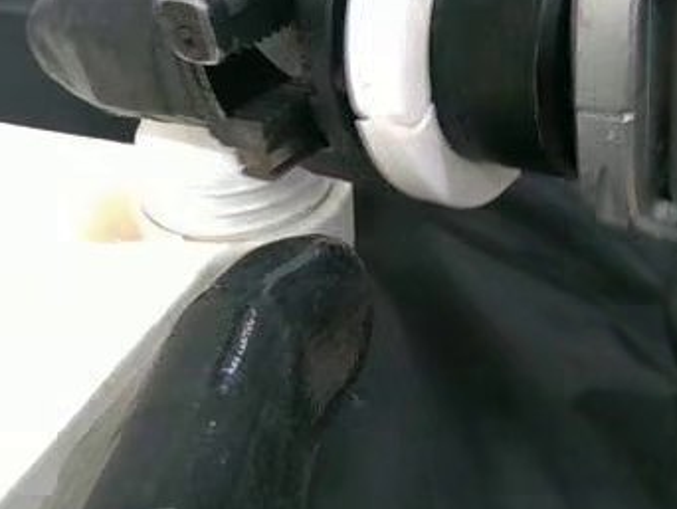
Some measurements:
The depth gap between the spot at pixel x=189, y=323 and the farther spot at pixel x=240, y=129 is 6cm.
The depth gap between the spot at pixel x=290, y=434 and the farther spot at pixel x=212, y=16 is 4cm.
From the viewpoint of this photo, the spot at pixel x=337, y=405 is 11cm away.
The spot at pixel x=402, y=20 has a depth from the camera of 11cm.
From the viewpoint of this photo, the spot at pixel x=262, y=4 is 12cm away.
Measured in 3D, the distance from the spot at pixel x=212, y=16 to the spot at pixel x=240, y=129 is 2cm.
